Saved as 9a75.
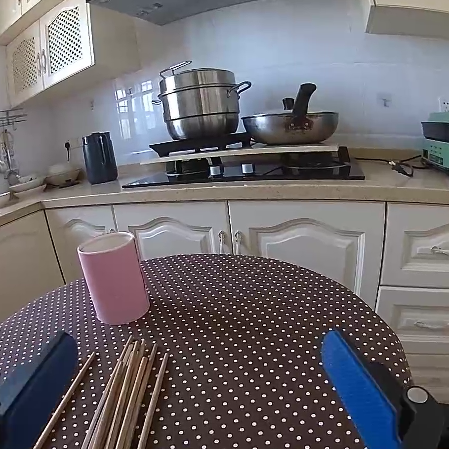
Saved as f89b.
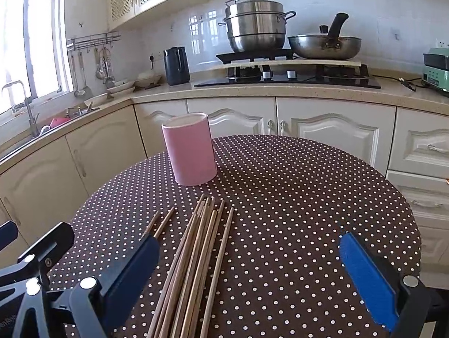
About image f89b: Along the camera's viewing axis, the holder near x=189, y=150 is 359 mm out.
